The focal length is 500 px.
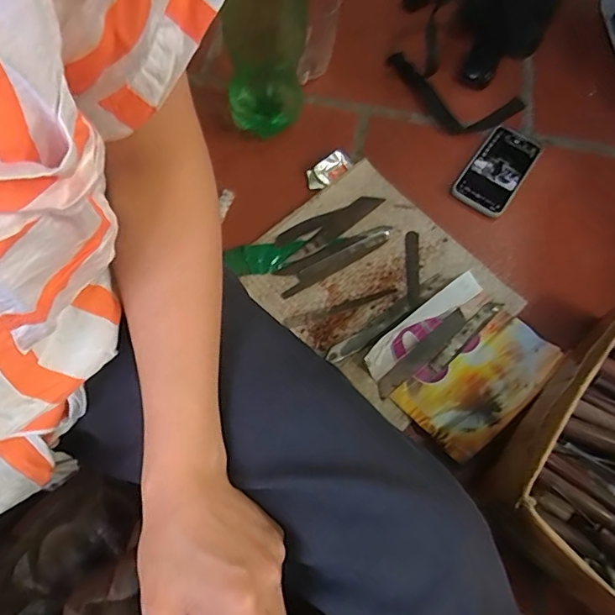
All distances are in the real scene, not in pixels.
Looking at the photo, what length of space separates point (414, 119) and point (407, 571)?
0.672m

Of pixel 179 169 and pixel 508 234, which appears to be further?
pixel 508 234

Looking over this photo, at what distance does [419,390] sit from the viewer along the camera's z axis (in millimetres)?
605

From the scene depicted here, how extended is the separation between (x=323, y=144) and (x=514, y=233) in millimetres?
297

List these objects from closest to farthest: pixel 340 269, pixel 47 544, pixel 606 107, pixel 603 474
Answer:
pixel 47 544 → pixel 603 474 → pixel 340 269 → pixel 606 107

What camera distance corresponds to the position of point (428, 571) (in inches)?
11.04

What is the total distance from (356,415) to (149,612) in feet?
0.538

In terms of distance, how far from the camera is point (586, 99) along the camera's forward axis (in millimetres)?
831

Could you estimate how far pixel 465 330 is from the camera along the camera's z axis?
2.091 feet

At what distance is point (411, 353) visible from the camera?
2.036ft

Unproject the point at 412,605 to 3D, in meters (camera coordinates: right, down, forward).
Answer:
(0.060, 0.169, 0.285)

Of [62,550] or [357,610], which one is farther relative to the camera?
[62,550]

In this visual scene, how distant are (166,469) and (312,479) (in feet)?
0.285

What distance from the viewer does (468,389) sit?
594 mm

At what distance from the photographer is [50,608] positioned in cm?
32.0

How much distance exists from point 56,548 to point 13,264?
22.8cm

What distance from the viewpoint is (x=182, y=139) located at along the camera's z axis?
30.1 cm

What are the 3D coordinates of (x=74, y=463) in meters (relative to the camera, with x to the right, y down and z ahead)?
(-0.184, 0.123, 0.396)

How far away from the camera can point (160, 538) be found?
0.282 m

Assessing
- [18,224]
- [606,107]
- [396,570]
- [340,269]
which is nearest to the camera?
[18,224]

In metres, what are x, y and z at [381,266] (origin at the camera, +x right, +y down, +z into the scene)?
(0.099, -0.054, 0.666)

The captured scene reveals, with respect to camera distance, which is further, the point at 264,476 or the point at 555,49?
the point at 555,49

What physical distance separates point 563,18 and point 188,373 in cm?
86.5
